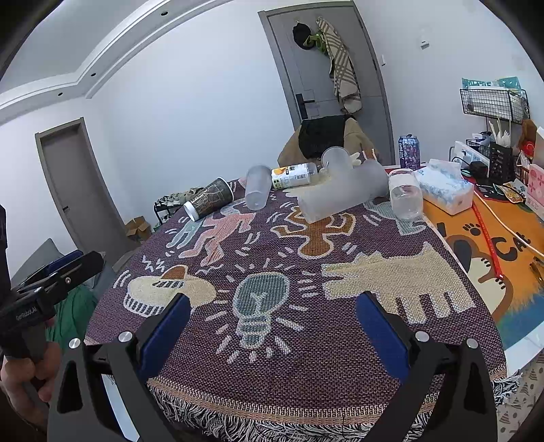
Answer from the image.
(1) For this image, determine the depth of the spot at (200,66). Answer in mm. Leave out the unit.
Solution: 1412
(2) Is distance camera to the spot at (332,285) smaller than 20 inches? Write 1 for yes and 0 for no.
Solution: 1
